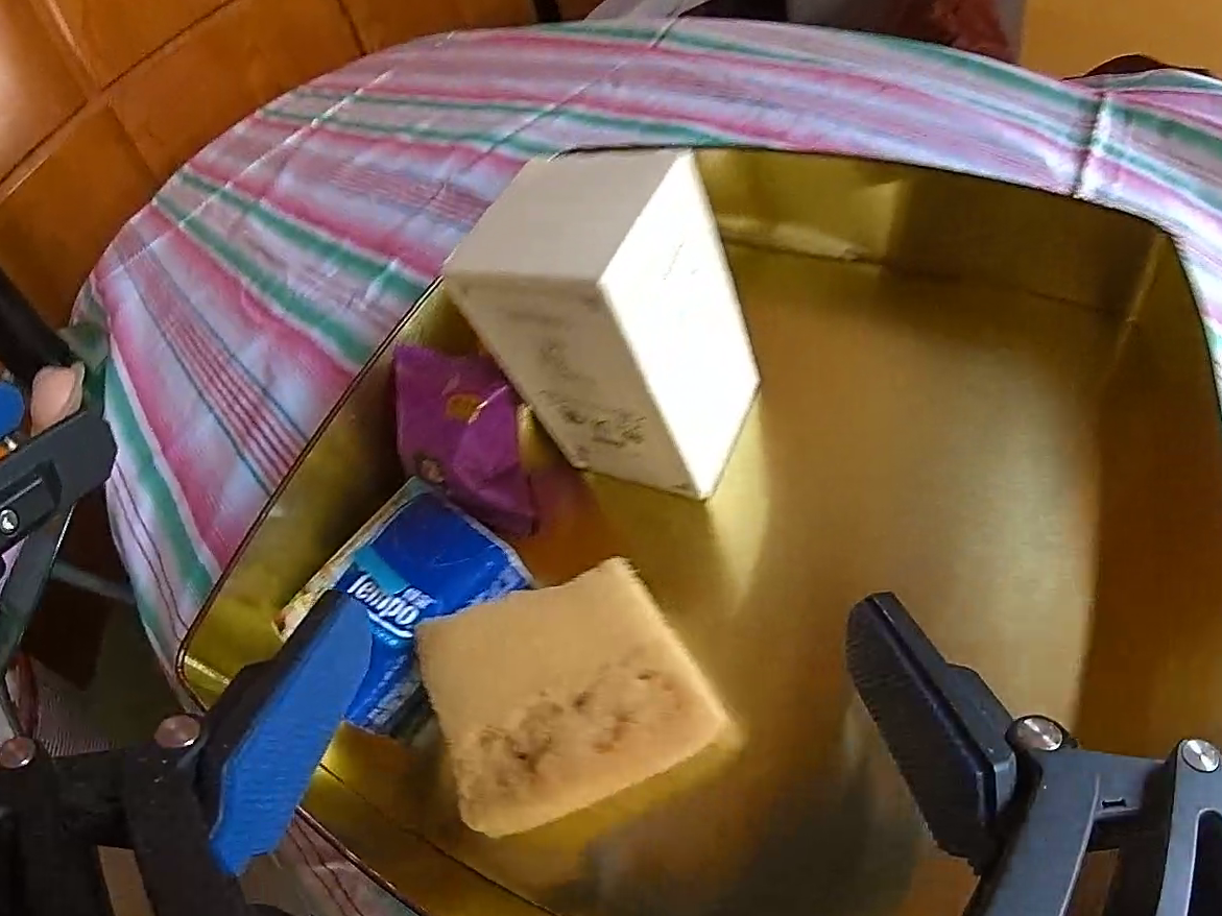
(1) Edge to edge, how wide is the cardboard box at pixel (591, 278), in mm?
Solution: 72 mm
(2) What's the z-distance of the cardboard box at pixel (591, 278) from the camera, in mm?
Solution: 134 mm
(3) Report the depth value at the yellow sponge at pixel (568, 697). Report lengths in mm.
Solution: 148 mm
